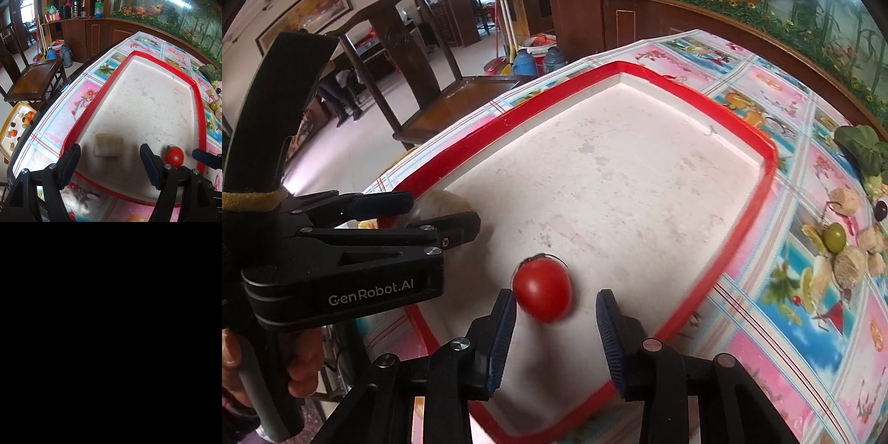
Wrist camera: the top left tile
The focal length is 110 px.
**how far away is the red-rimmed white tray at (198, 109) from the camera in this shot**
17.7 centimeters

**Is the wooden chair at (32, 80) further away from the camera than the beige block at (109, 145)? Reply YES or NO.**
YES

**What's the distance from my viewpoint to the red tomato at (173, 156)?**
10.9 centimeters

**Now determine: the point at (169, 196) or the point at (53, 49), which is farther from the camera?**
the point at (53, 49)

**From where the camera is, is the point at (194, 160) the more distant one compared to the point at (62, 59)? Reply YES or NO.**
NO

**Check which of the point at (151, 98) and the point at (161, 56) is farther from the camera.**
the point at (161, 56)

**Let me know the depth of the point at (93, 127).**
14.9 centimeters

